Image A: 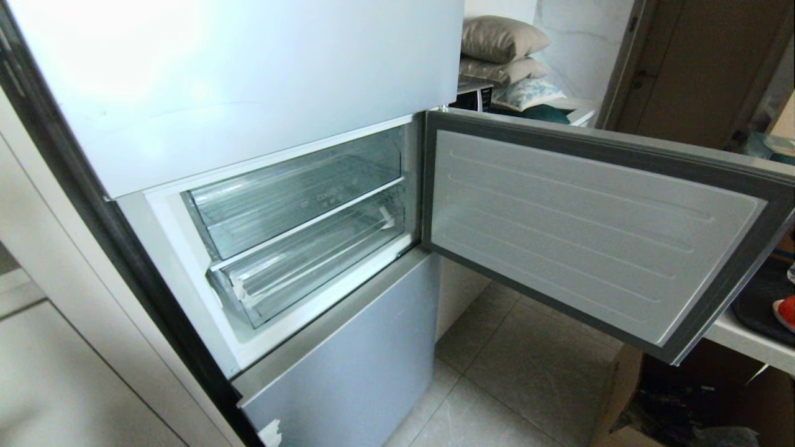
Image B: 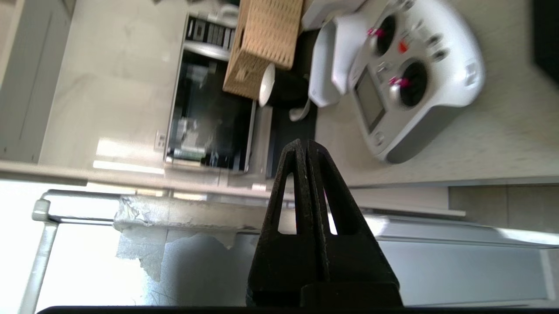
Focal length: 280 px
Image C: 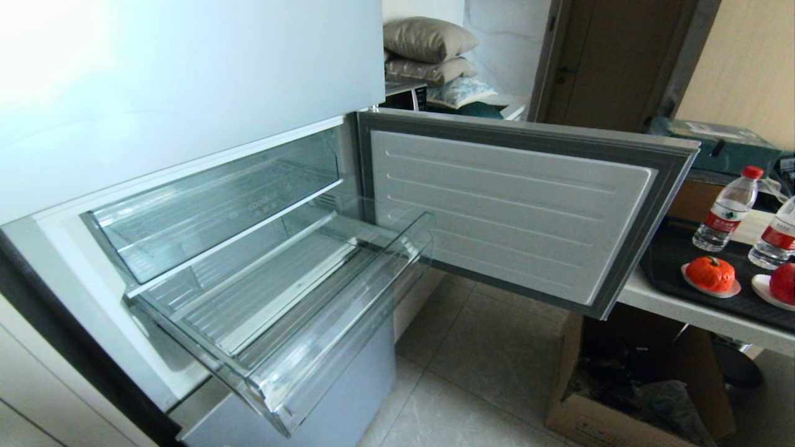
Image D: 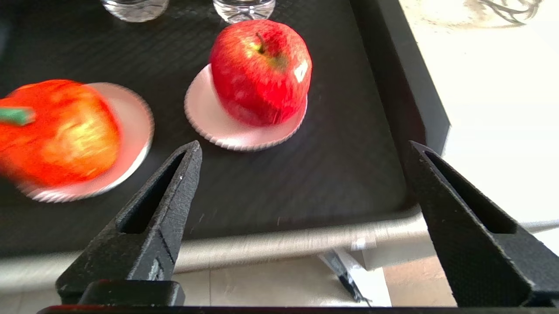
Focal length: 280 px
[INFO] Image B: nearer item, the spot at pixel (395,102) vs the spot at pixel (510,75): spot at pixel (510,75)
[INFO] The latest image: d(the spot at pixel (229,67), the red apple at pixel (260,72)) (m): 0.026
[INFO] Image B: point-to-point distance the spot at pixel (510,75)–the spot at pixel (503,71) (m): 0.009
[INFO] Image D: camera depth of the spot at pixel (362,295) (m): 0.967
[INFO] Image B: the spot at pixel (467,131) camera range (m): 0.303
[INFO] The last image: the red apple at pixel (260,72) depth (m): 0.224
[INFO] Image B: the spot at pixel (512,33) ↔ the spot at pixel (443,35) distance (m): 0.060
